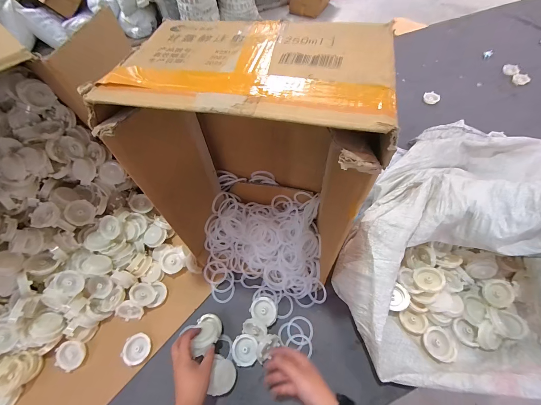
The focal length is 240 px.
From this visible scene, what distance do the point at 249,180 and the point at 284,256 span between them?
20.4 centimetres

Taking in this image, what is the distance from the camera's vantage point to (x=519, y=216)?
451 mm

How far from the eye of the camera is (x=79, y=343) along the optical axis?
539 mm

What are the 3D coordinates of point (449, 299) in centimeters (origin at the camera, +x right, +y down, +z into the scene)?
(39.3, 21.4, 53.3)

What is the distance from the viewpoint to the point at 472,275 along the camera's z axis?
1.849 ft

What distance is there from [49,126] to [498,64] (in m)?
1.682

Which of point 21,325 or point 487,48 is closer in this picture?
point 21,325

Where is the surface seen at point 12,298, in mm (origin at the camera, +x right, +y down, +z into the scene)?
(-567, 211, 535)

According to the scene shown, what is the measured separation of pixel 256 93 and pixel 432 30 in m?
1.558

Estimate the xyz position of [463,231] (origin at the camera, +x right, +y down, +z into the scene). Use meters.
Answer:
(0.406, 0.061, 0.510)

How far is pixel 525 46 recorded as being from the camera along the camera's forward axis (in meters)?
1.151

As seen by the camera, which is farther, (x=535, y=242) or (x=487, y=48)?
(x=487, y=48)

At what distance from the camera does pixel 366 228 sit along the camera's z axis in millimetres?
527

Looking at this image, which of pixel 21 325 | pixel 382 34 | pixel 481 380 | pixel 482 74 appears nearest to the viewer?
pixel 382 34

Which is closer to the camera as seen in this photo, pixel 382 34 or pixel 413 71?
pixel 382 34

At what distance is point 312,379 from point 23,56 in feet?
2.007

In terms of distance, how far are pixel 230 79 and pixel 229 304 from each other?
0.520 meters

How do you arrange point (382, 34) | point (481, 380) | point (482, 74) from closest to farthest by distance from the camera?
point (382, 34) → point (481, 380) → point (482, 74)

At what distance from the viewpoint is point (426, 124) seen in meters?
0.899

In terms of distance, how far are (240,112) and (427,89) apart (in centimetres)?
111.8

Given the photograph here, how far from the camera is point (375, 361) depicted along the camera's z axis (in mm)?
462

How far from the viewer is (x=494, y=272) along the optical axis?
559mm

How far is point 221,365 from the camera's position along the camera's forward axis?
492 millimetres
